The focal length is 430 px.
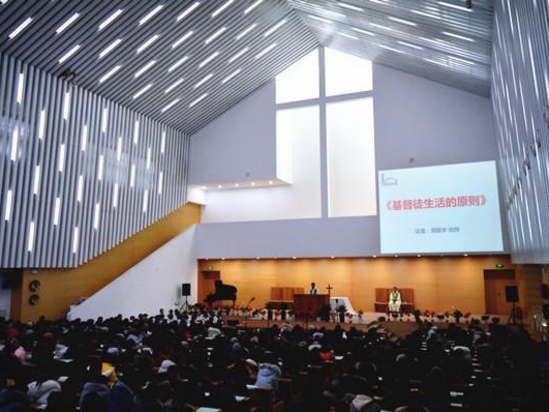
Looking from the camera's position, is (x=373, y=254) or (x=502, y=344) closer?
(x=502, y=344)

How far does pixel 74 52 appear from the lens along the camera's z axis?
13018 millimetres

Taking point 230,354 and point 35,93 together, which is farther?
point 35,93

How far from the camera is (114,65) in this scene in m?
14.3

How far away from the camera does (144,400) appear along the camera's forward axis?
4243 mm

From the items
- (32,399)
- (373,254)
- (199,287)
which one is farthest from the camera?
(199,287)

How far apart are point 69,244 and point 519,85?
1326cm

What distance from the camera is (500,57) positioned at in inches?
370

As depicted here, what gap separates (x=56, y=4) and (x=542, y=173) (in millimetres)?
11779

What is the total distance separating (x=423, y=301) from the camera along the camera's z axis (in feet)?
56.3

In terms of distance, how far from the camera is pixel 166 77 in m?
16.0

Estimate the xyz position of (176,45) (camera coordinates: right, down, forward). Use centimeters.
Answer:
(-334, -547, 1469)

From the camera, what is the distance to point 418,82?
16.9m

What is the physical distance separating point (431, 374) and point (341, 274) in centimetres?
1370

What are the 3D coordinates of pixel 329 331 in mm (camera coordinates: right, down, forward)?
(1177, 2697, 9209)

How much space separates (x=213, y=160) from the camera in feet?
65.4

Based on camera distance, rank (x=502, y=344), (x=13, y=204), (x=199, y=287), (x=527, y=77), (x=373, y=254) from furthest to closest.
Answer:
(x=199, y=287) → (x=373, y=254) → (x=13, y=204) → (x=502, y=344) → (x=527, y=77)

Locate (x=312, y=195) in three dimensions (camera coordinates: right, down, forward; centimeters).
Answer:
(173, -49, 1935)

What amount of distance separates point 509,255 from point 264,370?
1373 centimetres

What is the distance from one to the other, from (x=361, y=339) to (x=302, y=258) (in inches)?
426

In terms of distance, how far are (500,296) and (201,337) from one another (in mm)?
12805

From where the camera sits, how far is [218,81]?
1776cm
